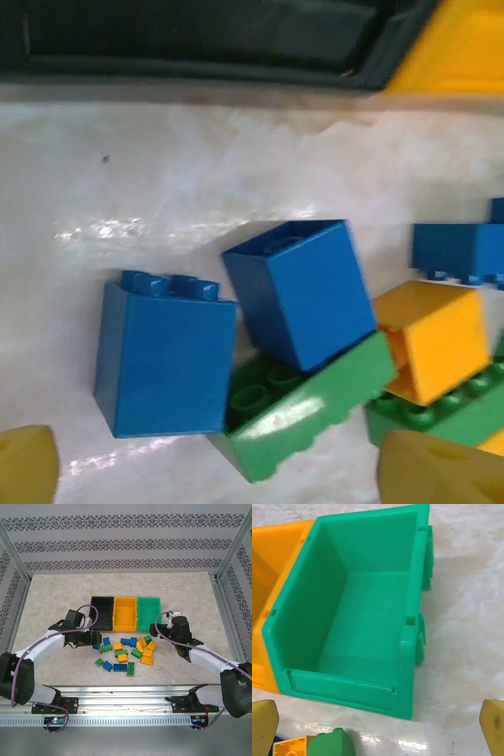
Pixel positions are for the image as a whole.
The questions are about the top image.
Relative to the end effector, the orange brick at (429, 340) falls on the right.
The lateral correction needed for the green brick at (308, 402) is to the right.
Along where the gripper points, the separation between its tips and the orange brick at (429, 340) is 0.070 m.
